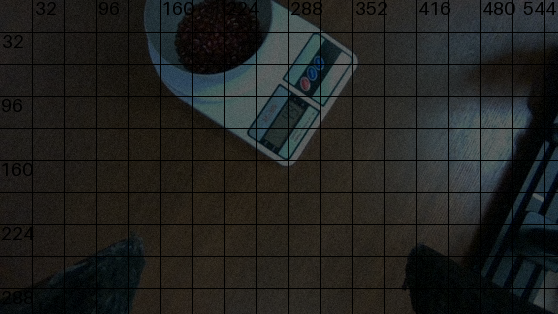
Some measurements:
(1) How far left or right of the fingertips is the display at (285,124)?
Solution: Right by 7 millimetres.
